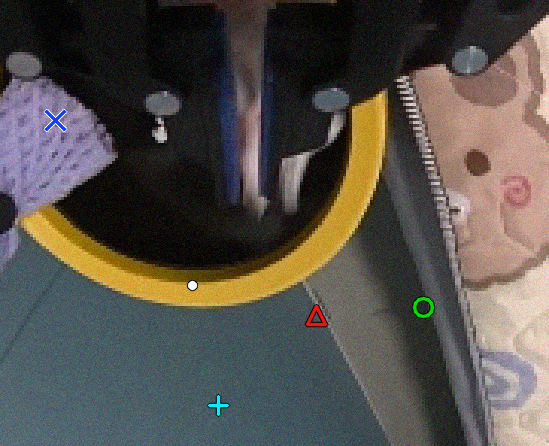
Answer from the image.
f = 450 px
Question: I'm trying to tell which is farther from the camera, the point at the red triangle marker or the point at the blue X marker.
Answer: The point at the red triangle marker

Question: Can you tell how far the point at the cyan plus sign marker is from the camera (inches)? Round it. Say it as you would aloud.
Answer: Twenty-three inches

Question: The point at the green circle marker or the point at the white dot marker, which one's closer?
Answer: The point at the white dot marker

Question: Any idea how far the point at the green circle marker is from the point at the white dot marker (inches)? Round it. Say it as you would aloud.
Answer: Thirty-two inches

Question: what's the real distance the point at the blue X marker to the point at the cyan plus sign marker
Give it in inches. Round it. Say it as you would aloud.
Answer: Twenty inches

